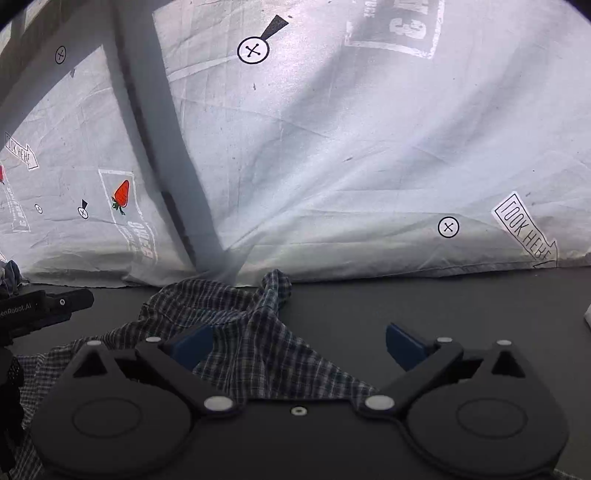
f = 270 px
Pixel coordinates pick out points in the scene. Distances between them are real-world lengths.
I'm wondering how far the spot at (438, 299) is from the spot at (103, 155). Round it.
approximately 18 inches

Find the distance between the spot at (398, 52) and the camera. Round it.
approximately 7 inches

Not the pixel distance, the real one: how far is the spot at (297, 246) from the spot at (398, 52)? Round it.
approximately 10 inches

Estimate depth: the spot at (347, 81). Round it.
approximately 8 inches

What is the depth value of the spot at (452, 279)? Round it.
approximately 12 inches

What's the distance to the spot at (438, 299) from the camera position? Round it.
approximately 11 inches

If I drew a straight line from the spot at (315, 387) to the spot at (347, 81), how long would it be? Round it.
approximately 10 inches

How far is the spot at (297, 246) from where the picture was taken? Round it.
approximately 14 inches

